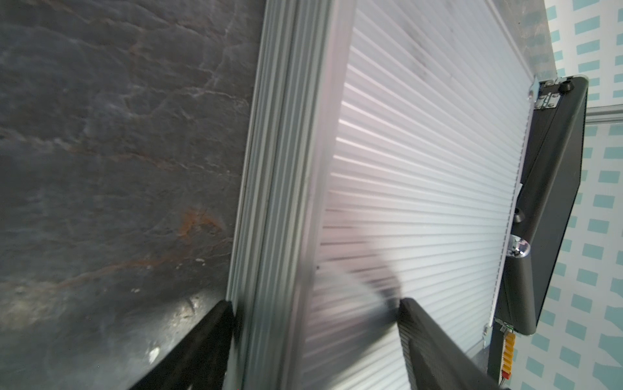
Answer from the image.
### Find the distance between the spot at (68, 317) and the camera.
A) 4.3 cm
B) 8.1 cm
B) 8.1 cm

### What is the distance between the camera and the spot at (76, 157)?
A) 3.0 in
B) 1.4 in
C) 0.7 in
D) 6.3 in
A) 3.0 in

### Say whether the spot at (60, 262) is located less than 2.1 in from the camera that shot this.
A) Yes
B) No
B) No

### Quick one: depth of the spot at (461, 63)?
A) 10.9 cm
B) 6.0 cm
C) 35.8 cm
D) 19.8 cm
A) 10.9 cm

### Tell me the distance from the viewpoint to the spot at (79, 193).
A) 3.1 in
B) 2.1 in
A) 3.1 in

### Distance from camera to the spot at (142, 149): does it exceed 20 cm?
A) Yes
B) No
B) No

